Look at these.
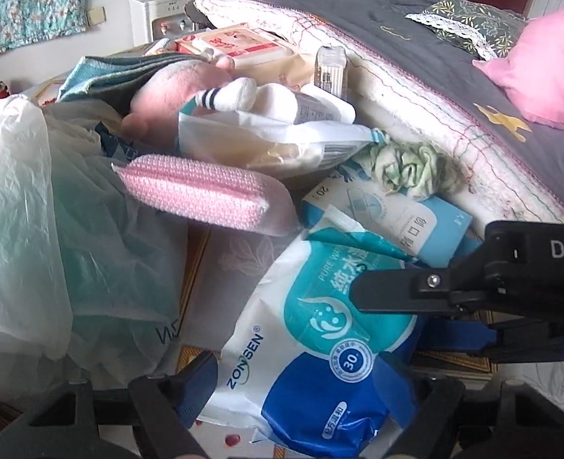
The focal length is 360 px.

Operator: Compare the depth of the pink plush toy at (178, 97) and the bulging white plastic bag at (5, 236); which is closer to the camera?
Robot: That would be the bulging white plastic bag.
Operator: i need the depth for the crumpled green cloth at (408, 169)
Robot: 9.3 inches.
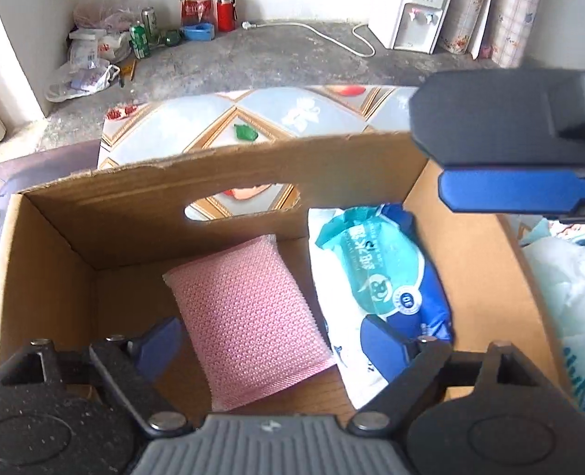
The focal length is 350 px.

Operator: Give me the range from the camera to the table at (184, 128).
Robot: About 14.6 inches from the camera.
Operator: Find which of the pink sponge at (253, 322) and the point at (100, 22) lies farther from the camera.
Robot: The point at (100, 22), I'd say.
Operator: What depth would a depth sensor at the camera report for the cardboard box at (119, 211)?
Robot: Estimated at 8.6 inches.
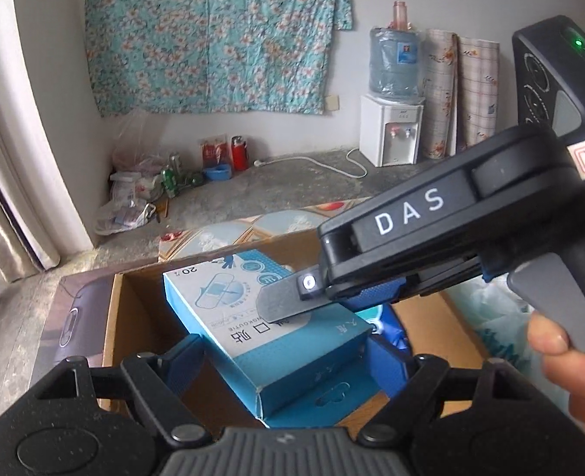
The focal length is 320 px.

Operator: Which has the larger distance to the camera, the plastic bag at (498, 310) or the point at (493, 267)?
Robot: The plastic bag at (498, 310) is the more distant one.
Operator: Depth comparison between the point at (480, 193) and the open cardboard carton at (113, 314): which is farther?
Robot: The open cardboard carton at (113, 314) lies farther out.
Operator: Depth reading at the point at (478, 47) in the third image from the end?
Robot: Roughly 20.5 inches.
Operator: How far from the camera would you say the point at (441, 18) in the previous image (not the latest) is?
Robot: That's 49.3 inches.
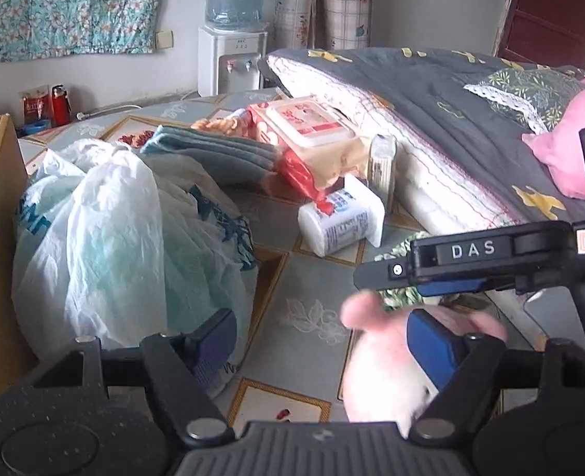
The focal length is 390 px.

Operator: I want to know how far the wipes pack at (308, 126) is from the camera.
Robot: Approximately 18.4 inches.
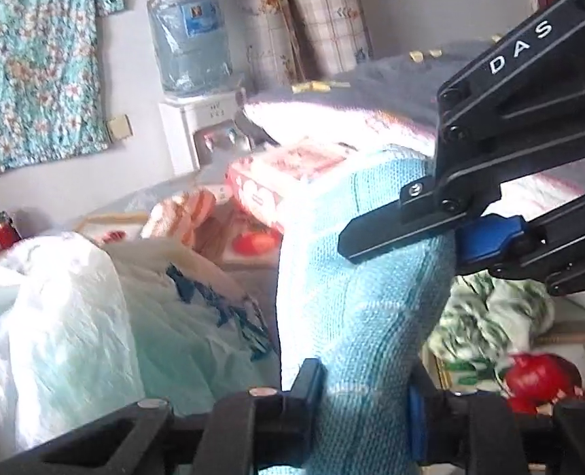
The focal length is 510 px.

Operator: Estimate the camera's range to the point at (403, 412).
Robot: Close to 4.8 inches.
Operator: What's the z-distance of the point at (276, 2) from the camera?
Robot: Approximately 70.4 inches.
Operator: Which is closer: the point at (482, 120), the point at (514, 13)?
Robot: The point at (482, 120) is the nearer one.
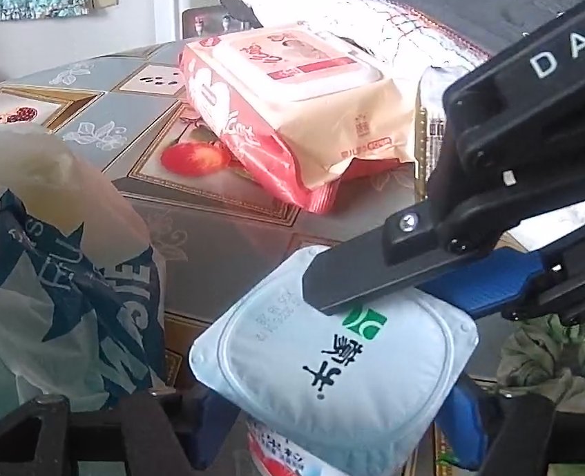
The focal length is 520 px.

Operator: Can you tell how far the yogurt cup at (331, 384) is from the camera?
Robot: It's roughly 4.9 inches from the lens.
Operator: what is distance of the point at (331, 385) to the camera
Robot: It's about 4.8 inches away.
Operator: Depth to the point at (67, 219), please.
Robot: Around 7.3 inches.
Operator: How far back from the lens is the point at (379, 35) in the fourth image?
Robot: Estimated at 79.8 inches.
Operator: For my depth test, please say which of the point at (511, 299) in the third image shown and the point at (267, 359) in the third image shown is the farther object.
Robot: It's the point at (511, 299) in the third image shown.
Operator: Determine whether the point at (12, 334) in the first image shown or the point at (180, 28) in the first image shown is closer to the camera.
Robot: The closer one is the point at (12, 334) in the first image shown.
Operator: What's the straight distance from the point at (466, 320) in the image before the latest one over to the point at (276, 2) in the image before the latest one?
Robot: I get 68.9 inches.
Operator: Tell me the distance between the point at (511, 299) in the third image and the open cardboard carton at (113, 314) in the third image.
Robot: About 15.7 inches, straight-line.
